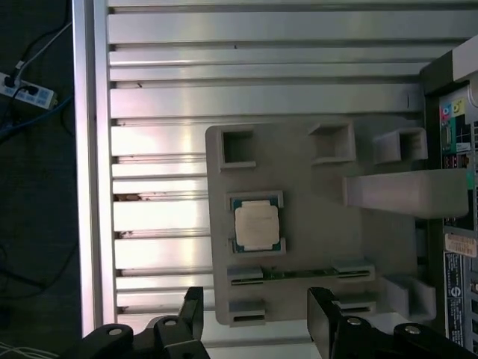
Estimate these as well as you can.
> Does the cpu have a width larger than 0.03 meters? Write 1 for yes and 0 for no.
1
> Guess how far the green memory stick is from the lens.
0.298 meters
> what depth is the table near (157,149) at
0.312 meters
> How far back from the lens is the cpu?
0.293 meters
